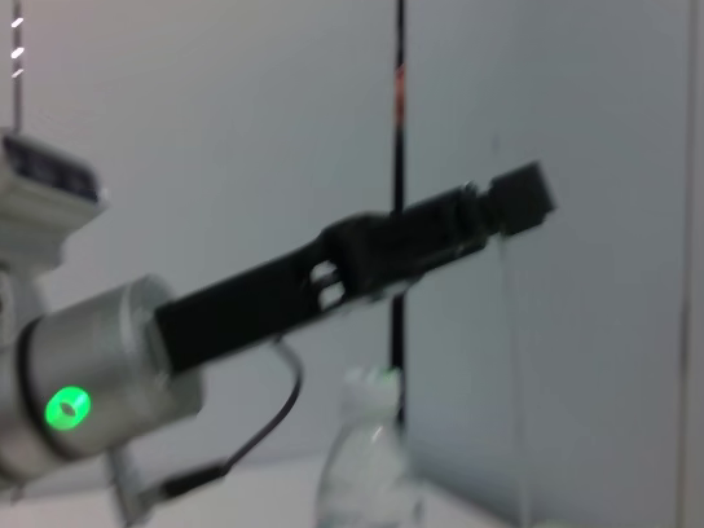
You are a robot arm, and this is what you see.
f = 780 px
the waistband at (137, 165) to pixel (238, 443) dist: Not visible
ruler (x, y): No ruler in view
